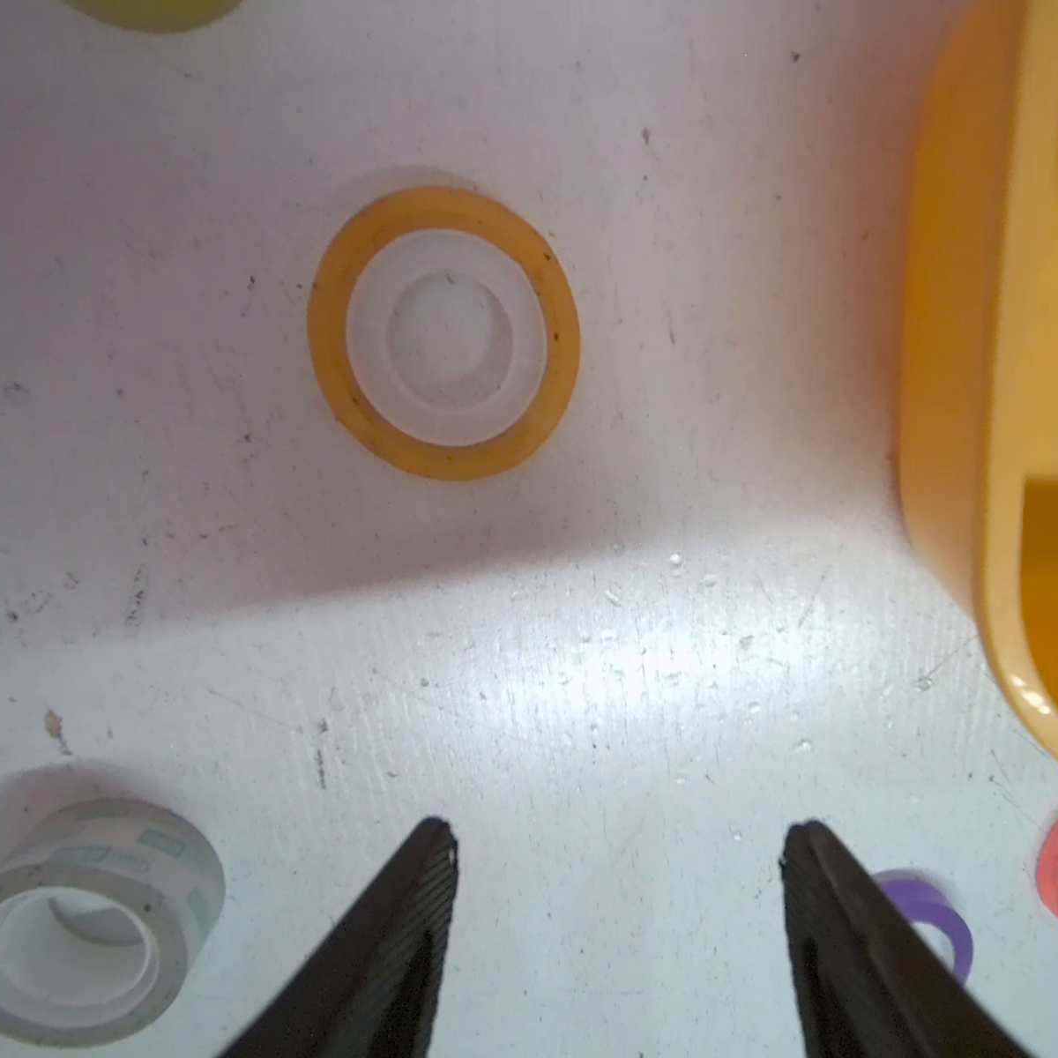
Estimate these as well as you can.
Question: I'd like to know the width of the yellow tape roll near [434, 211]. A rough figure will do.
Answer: about 2 inches

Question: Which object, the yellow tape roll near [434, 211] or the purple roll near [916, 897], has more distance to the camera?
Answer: the purple roll

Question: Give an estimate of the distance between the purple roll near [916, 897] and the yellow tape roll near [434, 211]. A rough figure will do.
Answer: about 9 inches

